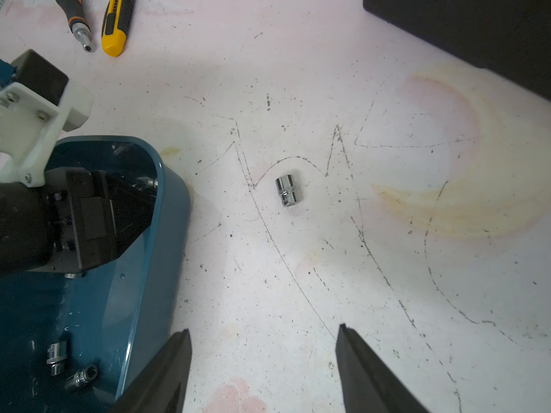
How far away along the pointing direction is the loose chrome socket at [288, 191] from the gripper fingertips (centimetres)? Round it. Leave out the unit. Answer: 14
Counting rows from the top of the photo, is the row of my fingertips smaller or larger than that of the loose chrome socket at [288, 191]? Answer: larger
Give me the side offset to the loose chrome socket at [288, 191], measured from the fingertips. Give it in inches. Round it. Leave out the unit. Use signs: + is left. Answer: -1
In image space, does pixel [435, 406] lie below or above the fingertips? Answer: below
